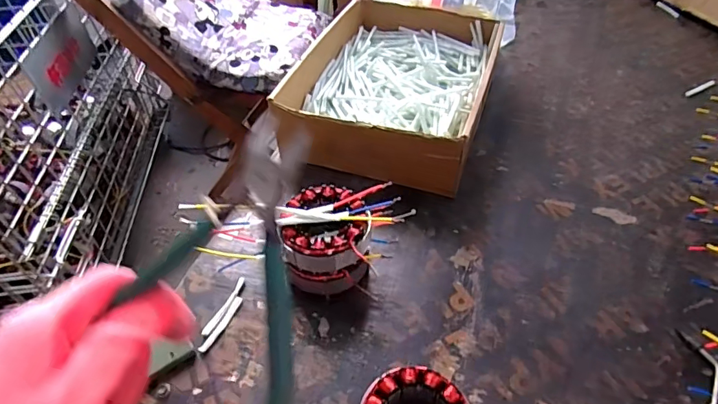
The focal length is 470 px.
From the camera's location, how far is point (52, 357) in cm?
20.3

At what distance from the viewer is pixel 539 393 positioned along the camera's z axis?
40.1cm

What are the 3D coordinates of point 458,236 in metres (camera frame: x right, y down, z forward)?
(0.111, 0.039, 0.522)

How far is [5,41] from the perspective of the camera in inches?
31.08

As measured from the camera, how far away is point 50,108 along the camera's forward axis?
87.4cm

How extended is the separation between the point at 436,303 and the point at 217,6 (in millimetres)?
997

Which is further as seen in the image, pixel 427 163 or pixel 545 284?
pixel 427 163

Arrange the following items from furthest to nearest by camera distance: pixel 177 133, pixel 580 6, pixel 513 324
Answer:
pixel 177 133
pixel 580 6
pixel 513 324

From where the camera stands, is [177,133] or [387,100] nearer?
[387,100]

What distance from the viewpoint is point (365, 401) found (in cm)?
36.6

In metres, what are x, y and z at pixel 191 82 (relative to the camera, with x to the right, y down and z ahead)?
(-0.383, -0.275, 1.083)

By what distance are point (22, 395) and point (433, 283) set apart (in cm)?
35.9

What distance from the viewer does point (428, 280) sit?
48.6 centimetres

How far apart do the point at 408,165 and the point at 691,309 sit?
0.319 m

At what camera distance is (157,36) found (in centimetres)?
101.9

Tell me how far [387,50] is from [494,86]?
176 millimetres

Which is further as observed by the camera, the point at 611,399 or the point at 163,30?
the point at 163,30

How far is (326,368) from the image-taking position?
16.67 inches

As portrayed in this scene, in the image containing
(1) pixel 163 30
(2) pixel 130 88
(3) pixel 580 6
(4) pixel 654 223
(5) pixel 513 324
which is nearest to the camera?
(5) pixel 513 324

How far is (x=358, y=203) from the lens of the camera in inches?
17.96

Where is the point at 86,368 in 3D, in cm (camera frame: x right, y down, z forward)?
(-11.5, 7.0, 20.3)

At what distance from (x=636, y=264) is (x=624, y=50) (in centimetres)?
48.9

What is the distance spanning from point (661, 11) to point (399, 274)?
2.703 ft
